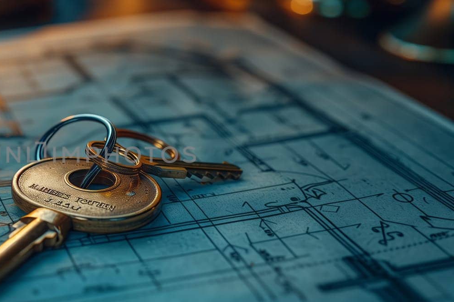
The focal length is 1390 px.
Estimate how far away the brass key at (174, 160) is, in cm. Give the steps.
Edges: (86, 152), (239, 167)
Physical span ≈ 3.2 cm
Apparent span = √((239 - 86)² + (167 - 152)²) = 154 px
Distance = focal length × physical span / apparent span = 1390 × 3.2 / 154 = 28.9 cm
